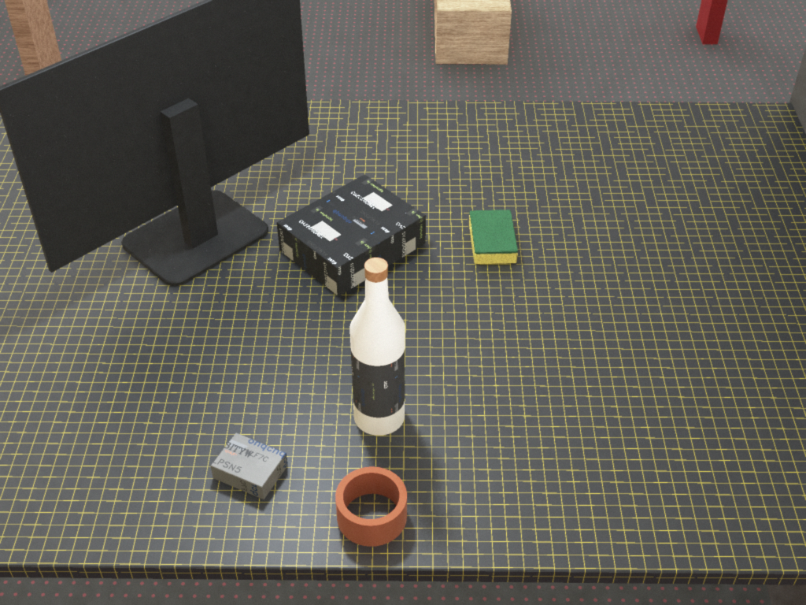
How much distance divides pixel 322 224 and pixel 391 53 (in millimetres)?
2277

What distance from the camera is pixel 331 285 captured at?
1771mm

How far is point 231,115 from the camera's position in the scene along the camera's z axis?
1.787 metres

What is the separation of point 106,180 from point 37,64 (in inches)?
85.41

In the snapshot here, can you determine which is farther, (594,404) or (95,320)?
(95,320)

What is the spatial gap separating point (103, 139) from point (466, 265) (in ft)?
2.074

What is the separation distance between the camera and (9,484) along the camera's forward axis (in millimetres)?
1492

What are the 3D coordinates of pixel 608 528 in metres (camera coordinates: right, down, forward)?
(0.279, 0.307, 1.442)

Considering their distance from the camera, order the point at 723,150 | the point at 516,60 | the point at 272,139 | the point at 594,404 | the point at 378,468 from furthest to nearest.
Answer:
1. the point at 516,60
2. the point at 723,150
3. the point at 272,139
4. the point at 594,404
5. the point at 378,468

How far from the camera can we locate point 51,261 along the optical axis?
1.666m

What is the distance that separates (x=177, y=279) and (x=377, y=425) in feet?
1.558

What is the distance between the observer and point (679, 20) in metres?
4.120

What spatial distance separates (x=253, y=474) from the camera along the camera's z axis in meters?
1.469

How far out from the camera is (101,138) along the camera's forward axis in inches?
63.59

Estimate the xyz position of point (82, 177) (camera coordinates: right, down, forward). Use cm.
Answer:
(-49.3, -19.2, 162.7)

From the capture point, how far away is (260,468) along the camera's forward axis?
1477mm

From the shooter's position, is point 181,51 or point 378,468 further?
point 181,51
